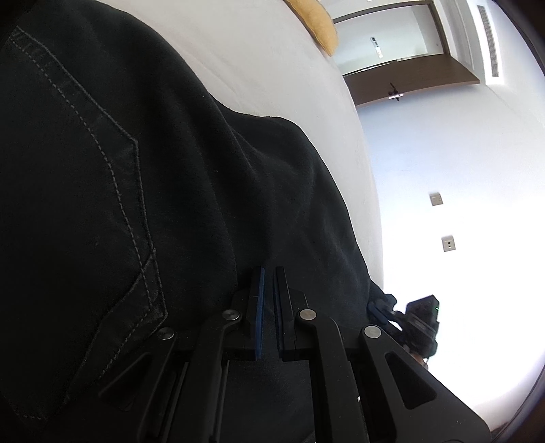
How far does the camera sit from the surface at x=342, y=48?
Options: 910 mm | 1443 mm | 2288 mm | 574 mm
2288 mm
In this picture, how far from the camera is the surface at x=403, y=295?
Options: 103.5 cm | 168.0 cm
103.5 cm
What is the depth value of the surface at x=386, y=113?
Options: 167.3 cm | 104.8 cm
167.3 cm
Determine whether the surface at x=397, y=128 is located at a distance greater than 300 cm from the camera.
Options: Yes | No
No
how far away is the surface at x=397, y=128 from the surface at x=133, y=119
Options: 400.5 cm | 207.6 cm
207.6 cm
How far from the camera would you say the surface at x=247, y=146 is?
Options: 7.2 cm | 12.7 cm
12.7 cm
